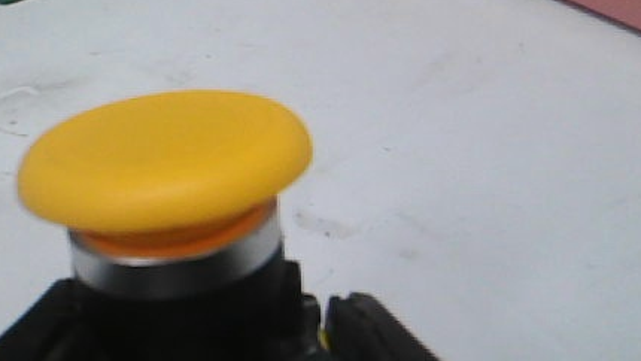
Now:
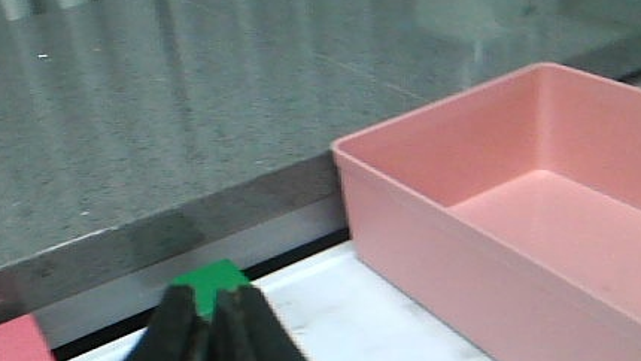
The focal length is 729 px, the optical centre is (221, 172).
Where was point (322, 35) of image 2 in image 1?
out of view
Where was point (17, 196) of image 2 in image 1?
out of view
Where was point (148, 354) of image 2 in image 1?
on the gripper
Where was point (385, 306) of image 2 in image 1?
out of view
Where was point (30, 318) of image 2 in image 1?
out of view
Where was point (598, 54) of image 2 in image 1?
out of view
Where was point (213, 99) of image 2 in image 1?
out of view
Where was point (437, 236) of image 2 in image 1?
out of view
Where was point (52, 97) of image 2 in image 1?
out of view
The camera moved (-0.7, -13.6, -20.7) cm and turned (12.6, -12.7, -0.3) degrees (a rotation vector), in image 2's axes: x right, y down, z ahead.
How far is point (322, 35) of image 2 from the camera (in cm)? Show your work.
Match in image 1: out of view, so can't triangulate
Depth by eye ≈ 81.7 cm
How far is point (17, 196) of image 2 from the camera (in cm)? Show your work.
Match in image 1: out of view, so can't triangulate
Depth by eye ≈ 56.5 cm
